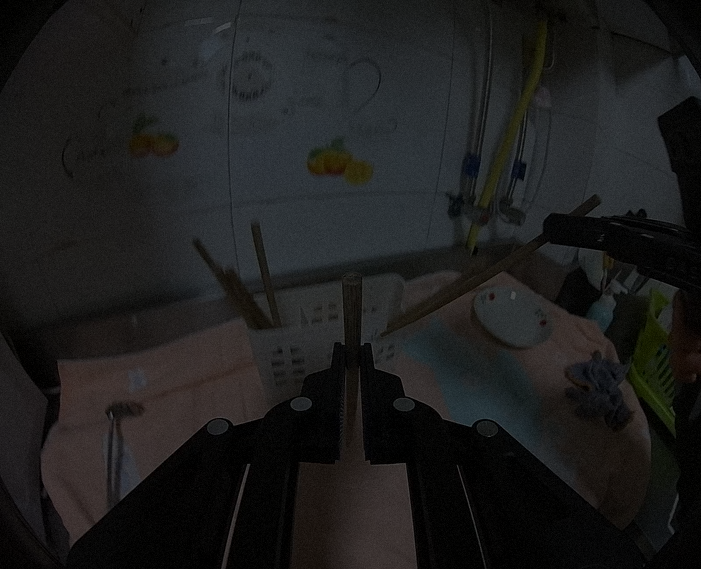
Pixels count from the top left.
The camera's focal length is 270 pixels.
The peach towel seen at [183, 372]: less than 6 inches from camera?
no
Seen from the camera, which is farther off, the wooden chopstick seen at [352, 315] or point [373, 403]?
wooden chopstick seen at [352, 315]
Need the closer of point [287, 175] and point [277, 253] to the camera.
point [287, 175]
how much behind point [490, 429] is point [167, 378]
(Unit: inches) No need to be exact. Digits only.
9
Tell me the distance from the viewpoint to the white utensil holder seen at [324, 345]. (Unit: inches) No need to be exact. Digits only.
11
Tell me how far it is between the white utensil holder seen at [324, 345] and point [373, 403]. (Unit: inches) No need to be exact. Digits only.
8
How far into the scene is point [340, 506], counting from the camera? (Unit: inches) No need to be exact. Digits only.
8
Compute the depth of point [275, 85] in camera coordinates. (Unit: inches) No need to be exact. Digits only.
10
